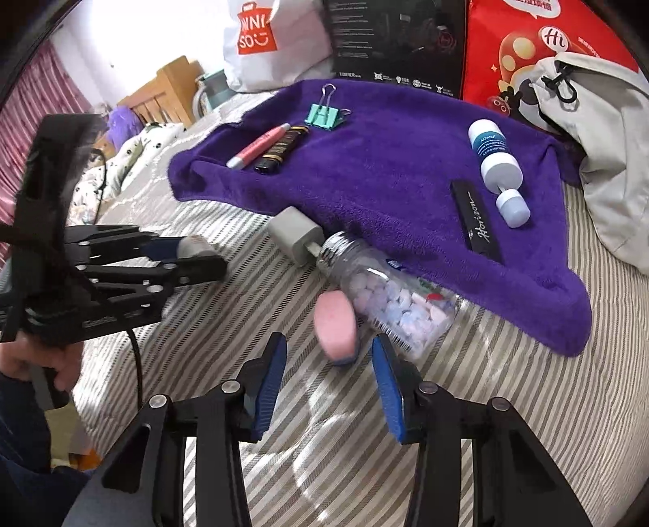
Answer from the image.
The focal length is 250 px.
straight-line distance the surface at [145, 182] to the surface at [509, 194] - 470 millimetres
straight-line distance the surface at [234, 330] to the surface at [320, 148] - 187 millimetres
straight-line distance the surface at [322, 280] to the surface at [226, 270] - 77 millimetres
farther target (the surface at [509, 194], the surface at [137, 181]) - The surface at [137, 181]
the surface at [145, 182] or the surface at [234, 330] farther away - The surface at [145, 182]
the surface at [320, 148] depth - 228 millimetres
